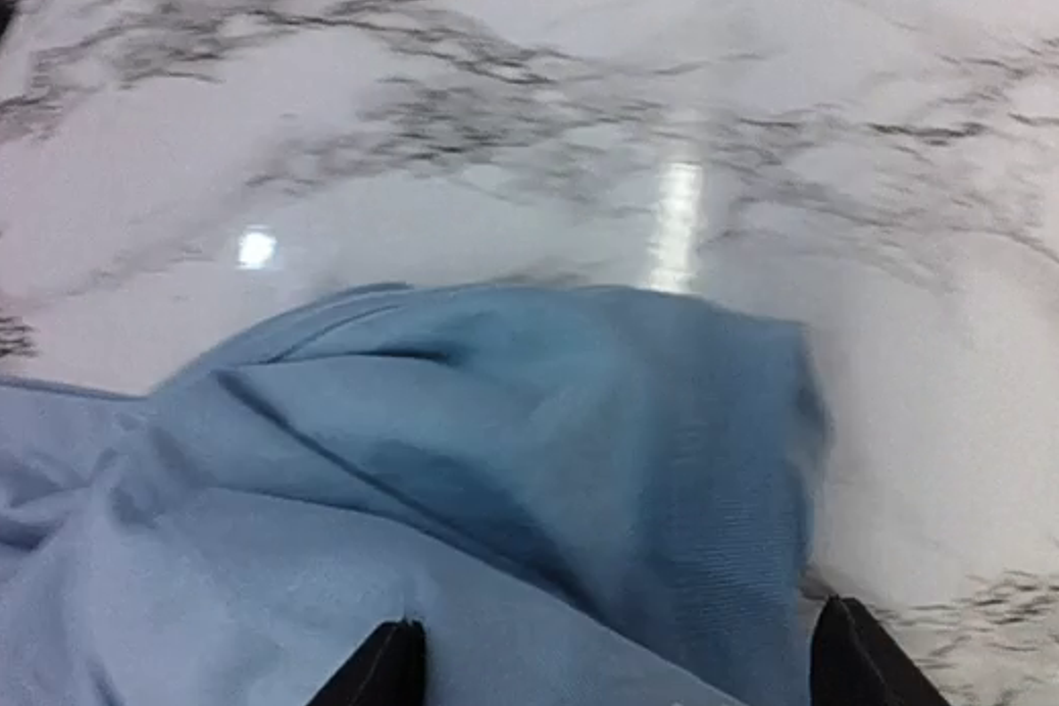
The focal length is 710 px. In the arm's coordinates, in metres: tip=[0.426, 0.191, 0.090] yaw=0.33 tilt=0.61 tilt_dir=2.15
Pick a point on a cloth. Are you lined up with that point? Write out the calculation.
Cloth: at (543, 476)
Going straight down, the gripper lands at: (601, 659)
Offset right in the picture ≈ -0.015 m
Offset up in the picture ≈ 0.024 m
Picture right, in the arm's axes = (cos(yaw), sin(yaw)) = (cos(0.33), sin(0.33)) = (0.946, 0.324)
Picture up, in the arm's axes = (-sin(yaw), cos(yaw)) = (-0.324, 0.946)
Move = offset right · picture right + offset up · picture up = -0.015 · (0.946, 0.324) + 0.024 · (-0.324, 0.946) = (-0.022, 0.018) m
Goal = tip + move = (0.426, 0.191) + (-0.022, 0.018) = (0.404, 0.209) m
Distance to move = √((-0.022)² + 0.018²) = 0.028 m
Lined up (within 0.02 m)? 0.028 ≥ 0.02, so no
